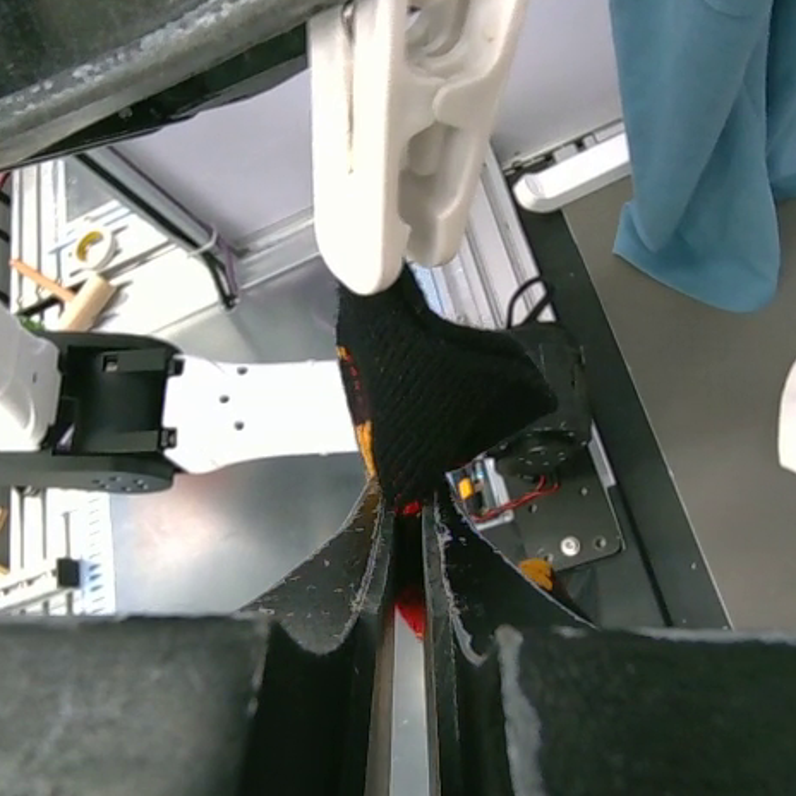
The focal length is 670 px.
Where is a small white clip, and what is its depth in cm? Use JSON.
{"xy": [412, 59], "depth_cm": 6.6}
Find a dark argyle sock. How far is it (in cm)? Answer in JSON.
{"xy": [438, 390], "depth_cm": 11.5}
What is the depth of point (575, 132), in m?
0.624
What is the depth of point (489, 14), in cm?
6.5
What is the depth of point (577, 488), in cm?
50.4
